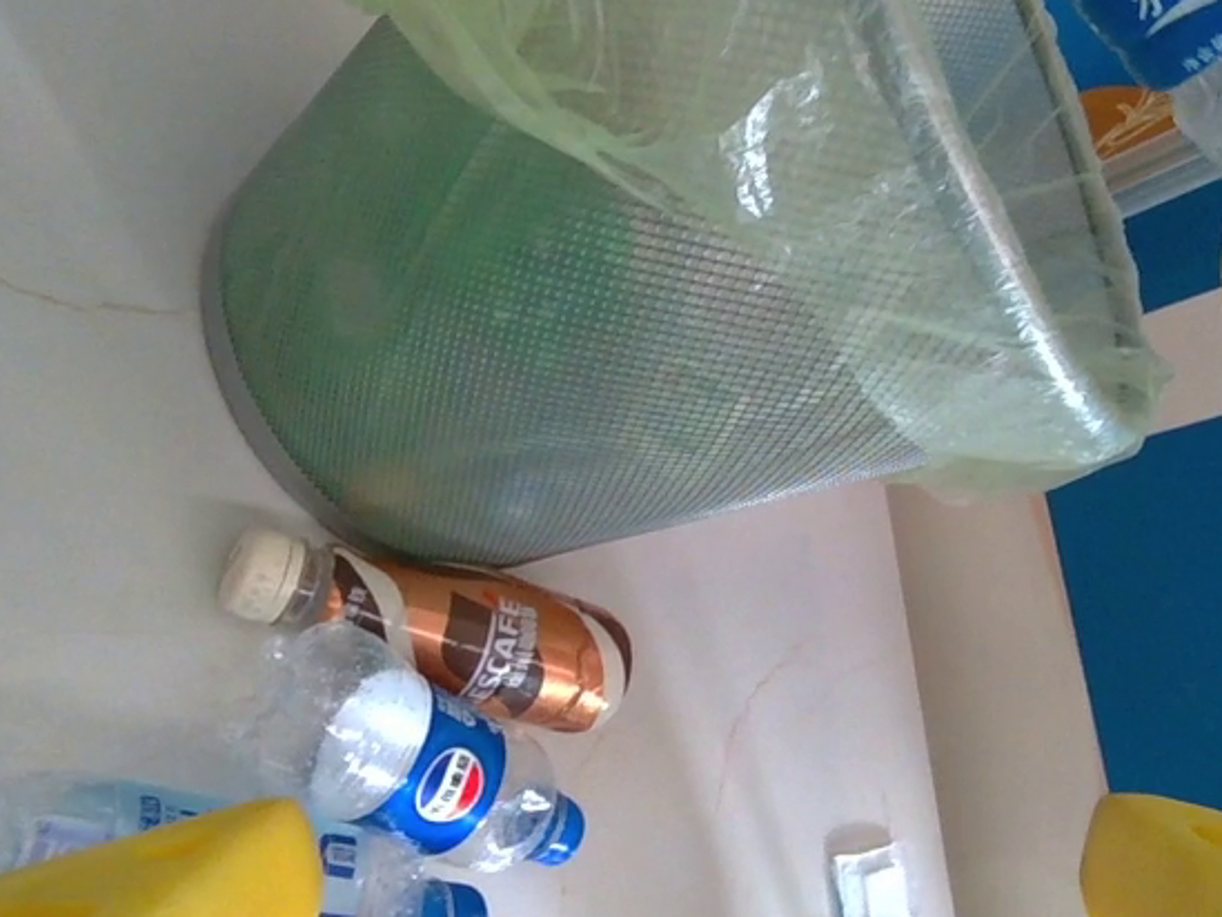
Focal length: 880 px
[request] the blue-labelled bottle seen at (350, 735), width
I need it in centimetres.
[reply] The width of the blue-labelled bottle seen at (350, 735) is 4.8 centimetres.
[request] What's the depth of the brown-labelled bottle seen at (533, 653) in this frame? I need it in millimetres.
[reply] In camera coordinates, the brown-labelled bottle seen at (533, 653) has a depth of 352 millimetres.
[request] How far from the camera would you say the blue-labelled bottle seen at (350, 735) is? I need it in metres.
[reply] From where the picture was taken, the blue-labelled bottle seen at (350, 735) is about 0.279 metres away.
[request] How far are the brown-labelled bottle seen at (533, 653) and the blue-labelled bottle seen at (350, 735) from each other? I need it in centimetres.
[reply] The direct distance between the brown-labelled bottle seen at (533, 653) and the blue-labelled bottle seen at (350, 735) works out to 8.7 centimetres.
